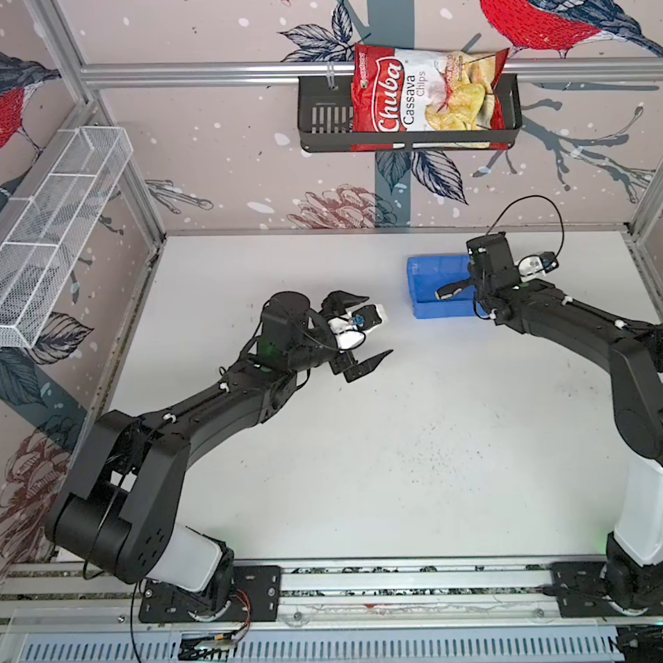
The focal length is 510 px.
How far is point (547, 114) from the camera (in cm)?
104.3
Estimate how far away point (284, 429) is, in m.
0.930
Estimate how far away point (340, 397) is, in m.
0.963
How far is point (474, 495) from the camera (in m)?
0.848
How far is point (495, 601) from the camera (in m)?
0.742
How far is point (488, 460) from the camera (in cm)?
88.2
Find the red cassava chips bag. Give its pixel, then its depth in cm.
(397, 89), 89.1 cm
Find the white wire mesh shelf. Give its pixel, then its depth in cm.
(19, 290), 72.6 cm
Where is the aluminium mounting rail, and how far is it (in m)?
(318, 594), 0.758 m
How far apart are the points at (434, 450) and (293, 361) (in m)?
0.338
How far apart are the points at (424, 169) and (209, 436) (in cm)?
80.1
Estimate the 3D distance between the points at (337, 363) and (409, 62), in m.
0.523
